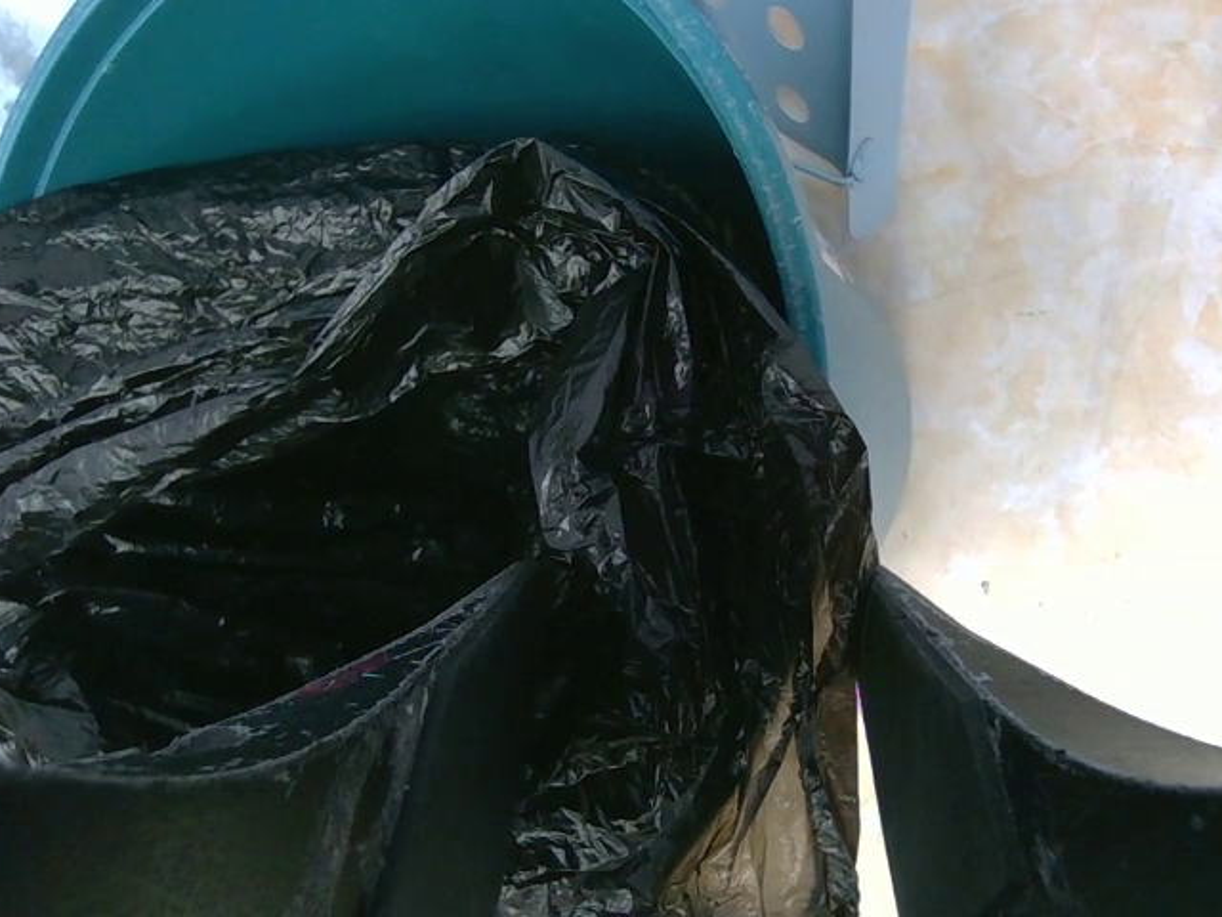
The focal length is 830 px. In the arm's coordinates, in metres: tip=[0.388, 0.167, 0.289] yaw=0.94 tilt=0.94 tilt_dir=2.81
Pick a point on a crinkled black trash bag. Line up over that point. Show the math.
Crinkled black trash bag: at (316, 381)
Where the gripper would land: (696, 577)
Error right in the picture ~ -0.079 m
Error up in the picture ~ 0.038 m
Picture right, in the arm's axes = (cos(yaw), sin(yaw)) = (cos(0.94), sin(0.94)) = (0.590, 0.808)
Picture up, in the arm's axes = (-sin(yaw), cos(yaw)) = (-0.808, 0.590)
Move = error right * picture right + error up * picture up = -0.079 * (0.590, 0.808) + 0.038 * (-0.808, 0.590) = (-0.077, -0.041) m
New position = tip + move = (0.388, 0.167) + (-0.077, -0.041) = (0.311, 0.126) m
Length of the move = sqrt((-0.077)**2 + (-0.041)**2) = 0.087 m
Already lined up (within 0.02 m)? 0.087 >= 0.02, so no
